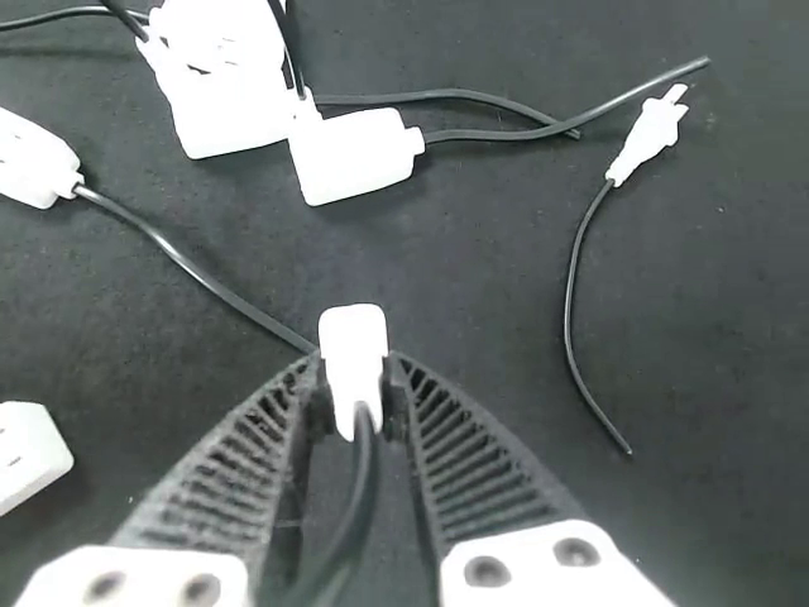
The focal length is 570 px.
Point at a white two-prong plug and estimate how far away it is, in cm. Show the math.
Location: (352, 345)
Edges: (327, 375), (382, 369)
Size in pixels = √((382 − 327)² + (375 − 369)²) = 55 px
Real size ≈ 1.3 cm
Distance = focal length × real size / size in pixels = 570 × 1.3 / 55 = 13.5 cm
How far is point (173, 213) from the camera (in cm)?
24.8
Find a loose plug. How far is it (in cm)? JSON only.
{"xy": [647, 133], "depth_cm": 25.2}
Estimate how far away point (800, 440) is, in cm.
22.6
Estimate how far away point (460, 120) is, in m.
0.27
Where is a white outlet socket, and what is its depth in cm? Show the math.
Location: (357, 154)
Edges: (296, 168), (423, 134)
Size in pixels = √((423 − 296)² + (168 − 134)²) = 131 px
Real size ≈ 5.7 cm
Distance = focal length × real size / size in pixels = 570 × 5.7 / 131 = 24.8 cm
